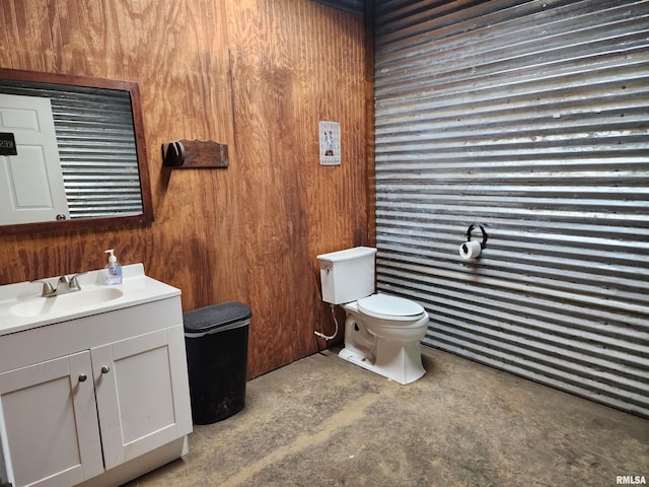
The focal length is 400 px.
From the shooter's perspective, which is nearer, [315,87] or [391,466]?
[391,466]

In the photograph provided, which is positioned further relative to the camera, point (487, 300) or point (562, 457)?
point (487, 300)

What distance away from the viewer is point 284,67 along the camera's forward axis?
107 inches

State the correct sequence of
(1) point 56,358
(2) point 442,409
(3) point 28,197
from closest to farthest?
(1) point 56,358
(3) point 28,197
(2) point 442,409

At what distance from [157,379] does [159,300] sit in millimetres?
372

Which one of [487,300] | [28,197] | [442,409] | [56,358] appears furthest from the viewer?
[487,300]

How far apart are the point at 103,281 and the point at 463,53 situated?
2632 mm

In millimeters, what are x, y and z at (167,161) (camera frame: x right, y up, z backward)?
(-884, 460, -2246)

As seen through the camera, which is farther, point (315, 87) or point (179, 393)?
point (315, 87)

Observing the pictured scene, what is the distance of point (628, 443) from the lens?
2.00 metres

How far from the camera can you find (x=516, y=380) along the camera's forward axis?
2.63m

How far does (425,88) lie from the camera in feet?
9.61

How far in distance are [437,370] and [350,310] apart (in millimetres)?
740

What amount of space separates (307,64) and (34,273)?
2123 millimetres

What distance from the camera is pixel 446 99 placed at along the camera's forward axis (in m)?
2.82

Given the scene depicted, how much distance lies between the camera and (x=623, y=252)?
2.16 metres

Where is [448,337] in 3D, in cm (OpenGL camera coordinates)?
(95, -72, -305)

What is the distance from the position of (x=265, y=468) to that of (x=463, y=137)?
2.36 meters

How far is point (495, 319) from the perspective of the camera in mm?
2744

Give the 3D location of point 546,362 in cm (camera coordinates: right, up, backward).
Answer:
(141, -76, -253)

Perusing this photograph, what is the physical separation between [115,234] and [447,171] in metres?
2.21

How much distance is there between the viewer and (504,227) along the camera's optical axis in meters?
2.62

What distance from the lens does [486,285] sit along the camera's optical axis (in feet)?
9.05
